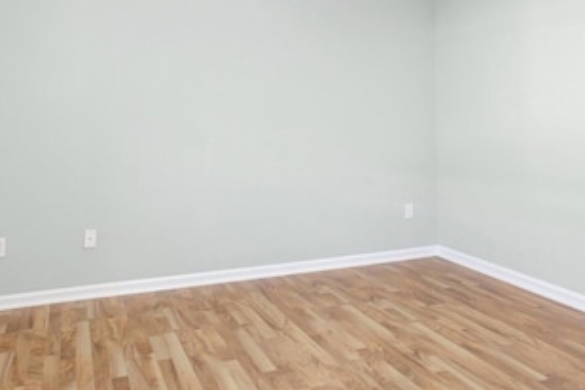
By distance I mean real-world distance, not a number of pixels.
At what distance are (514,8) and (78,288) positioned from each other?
3416mm

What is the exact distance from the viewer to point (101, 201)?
366cm

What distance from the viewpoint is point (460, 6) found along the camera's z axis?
4114 mm

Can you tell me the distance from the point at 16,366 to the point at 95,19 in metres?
2.07

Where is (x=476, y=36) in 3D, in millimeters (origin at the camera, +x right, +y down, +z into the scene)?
(1373, -1186, 3993)

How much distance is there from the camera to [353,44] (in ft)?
13.8

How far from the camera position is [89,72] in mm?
3543

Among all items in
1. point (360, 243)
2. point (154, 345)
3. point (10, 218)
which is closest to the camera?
point (154, 345)

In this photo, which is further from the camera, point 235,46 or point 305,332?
point 235,46

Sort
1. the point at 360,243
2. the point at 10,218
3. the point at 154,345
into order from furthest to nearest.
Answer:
the point at 360,243
the point at 10,218
the point at 154,345

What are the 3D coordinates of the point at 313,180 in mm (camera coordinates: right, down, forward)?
(161, -123, 4190)

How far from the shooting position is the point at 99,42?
139 inches

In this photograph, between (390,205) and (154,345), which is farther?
(390,205)

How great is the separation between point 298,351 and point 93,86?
2090 mm

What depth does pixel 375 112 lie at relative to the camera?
4328 mm

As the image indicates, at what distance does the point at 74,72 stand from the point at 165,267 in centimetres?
141

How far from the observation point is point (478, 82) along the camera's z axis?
4.02 metres

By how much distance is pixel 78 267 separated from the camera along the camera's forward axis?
3.66 meters

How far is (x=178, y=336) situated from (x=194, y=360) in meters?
0.33

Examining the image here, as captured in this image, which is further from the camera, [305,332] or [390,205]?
[390,205]

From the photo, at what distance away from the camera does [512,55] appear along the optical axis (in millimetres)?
3692

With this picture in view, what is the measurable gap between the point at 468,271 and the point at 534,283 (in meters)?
0.56

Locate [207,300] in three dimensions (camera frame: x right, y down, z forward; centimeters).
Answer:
(-53, 64, 362)
